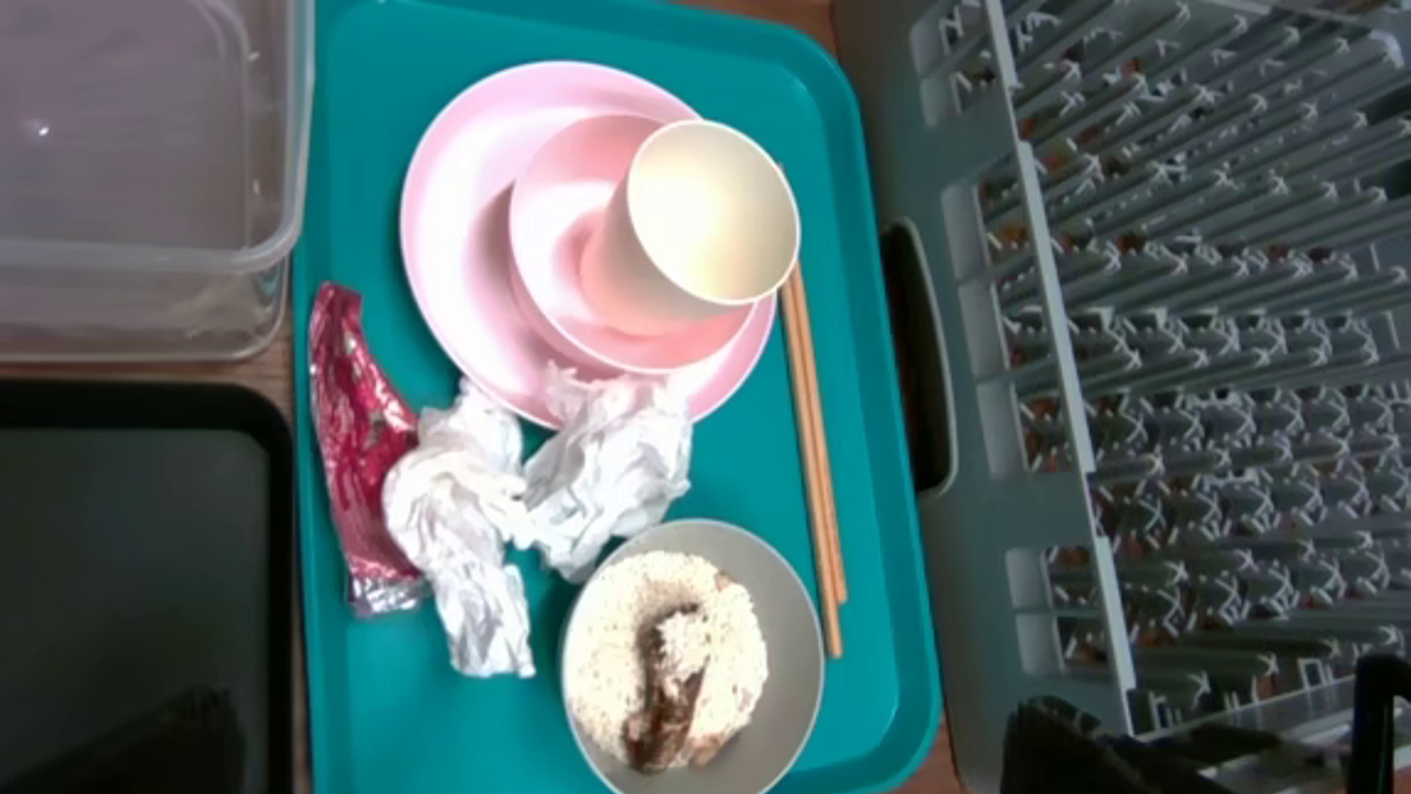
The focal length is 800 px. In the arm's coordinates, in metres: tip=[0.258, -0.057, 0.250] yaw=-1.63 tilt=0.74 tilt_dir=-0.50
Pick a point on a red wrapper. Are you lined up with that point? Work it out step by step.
Red wrapper: pixel (350, 421)
Spot straight below the gripper: (391, 639)
Error right in the picture: about -0.024 m
Error up in the picture: about 0.084 m
Picture right, in the arm's axes = (cos(yaw), sin(yaw)) = (cos(-1.63), sin(-1.63)) = (-0.059, -0.998)
Picture up, in the arm's axes = (-sin(yaw), cos(yaw)) = (0.998, -0.059)
Move = error right * picture right + error up * picture up = -0.024 * (-0.059, -0.998) + 0.084 * (0.998, -0.059) = (0.085, 0.019) m
New position = tip + move = (0.258, -0.057) + (0.085, 0.019) = (0.343, -0.038) m
Distance to move = sqrt(0.085^2 + 0.019^2) = 0.087 m
Lined up (within 0.02 m)? 0.087 >= 0.02, so no
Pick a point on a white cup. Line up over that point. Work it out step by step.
White cup: pixel (714, 210)
Spot straight below the gripper: (391, 639)
Error right in the picture: about 0.106 m
Error up in the picture: about 0.173 m
Picture right, in the arm's axes = (cos(yaw), sin(yaw)) = (cos(-1.63), sin(-1.63)) = (-0.059, -0.998)
Picture up, in the arm's axes = (-sin(yaw), cos(yaw)) = (0.998, -0.059)
Move = error right * picture right + error up * picture up = 0.106 * (-0.059, -0.998) + 0.173 * (0.998, -0.059) = (0.166, -0.116) m
New position = tip + move = (0.258, -0.057) + (0.166, -0.116) = (0.424, -0.173) m
Distance to move = sqrt(0.166^2 + (-0.116)^2) = 0.203 m
Lined up to begin with (within 0.02 m)? 0.203 >= 0.02, so no
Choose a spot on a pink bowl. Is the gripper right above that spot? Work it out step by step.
Pink bowl: pixel (564, 234)
Spot straight below the gripper: (391, 639)
Error right in the picture: about 0.065 m
Error up in the picture: about 0.186 m
Picture right, in the arm's axes = (cos(yaw), sin(yaw)) = (cos(-1.63), sin(-1.63)) = (-0.059, -0.998)
Picture up, in the arm's axes = (-sin(yaw), cos(yaw)) = (0.998, -0.059)
Move = error right * picture right + error up * picture up = 0.065 * (-0.059, -0.998) + 0.186 * (0.998, -0.059) = (0.182, -0.076) m
New position = tip + move = (0.258, -0.057) + (0.182, -0.076) = (0.440, -0.133) m
Distance to move = sqrt(0.182^2 + (-0.076)^2) = 0.197 m
Lined up (within 0.02 m)? 0.197 >= 0.02, so no
